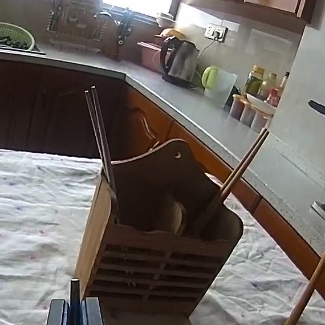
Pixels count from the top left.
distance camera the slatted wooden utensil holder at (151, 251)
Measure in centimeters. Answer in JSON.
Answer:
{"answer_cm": 32.7}
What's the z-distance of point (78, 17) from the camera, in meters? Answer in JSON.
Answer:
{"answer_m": 1.648}
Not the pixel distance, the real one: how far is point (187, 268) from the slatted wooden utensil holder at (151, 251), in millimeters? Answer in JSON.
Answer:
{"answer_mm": 52}
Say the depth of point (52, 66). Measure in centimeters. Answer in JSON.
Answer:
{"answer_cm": 133.7}
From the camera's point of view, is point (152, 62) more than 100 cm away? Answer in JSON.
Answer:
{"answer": true}
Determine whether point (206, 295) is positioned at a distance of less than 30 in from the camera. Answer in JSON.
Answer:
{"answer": true}
